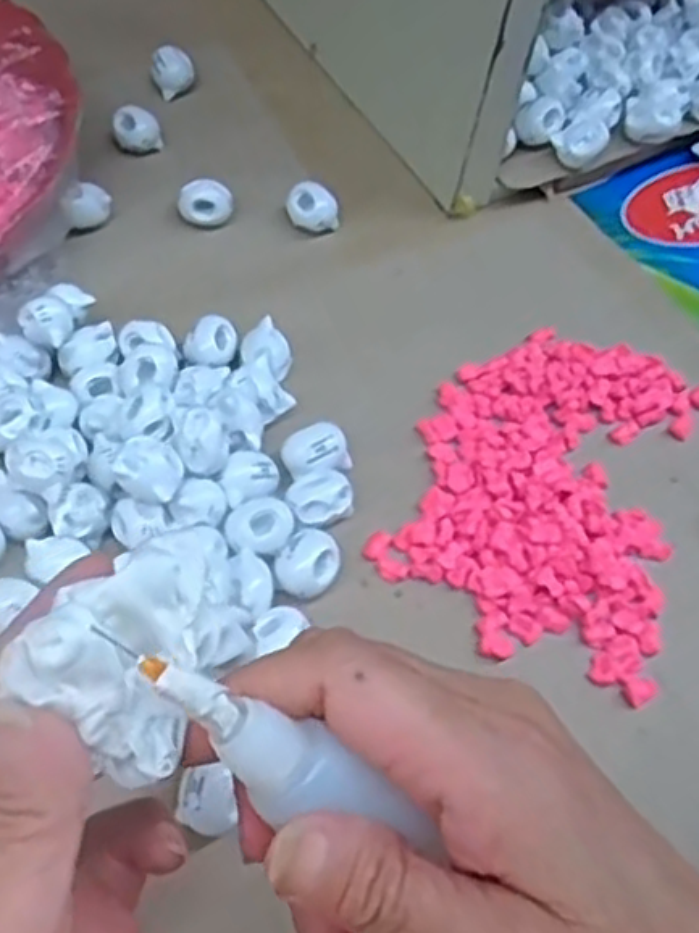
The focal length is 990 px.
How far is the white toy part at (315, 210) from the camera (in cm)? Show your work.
Endpoints: (285, 208), (339, 208)
Physical size ≈ 2.6 cm
Size in pixels = 339 − 285 = 54 px
Distance = focal length × physical size / size in pixels = 990 × 2.6 / 54 = 47.7 cm
